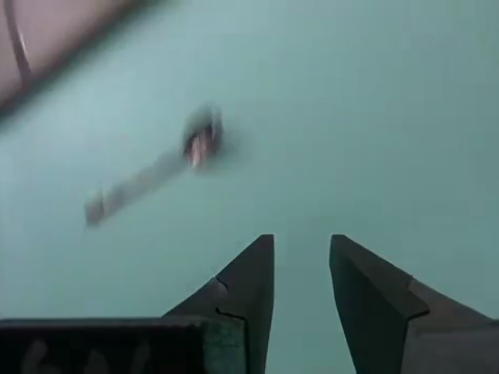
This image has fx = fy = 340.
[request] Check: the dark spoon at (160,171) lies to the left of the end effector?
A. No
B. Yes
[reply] B.
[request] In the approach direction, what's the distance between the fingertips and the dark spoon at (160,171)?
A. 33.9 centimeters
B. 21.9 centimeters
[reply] B.
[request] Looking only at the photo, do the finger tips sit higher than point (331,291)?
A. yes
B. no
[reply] A.
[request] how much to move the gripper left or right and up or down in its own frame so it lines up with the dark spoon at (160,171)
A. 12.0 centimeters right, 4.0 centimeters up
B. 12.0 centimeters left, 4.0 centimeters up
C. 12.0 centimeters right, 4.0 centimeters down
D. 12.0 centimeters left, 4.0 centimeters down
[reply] D.
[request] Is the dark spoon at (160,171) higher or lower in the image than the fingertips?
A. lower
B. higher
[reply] B.
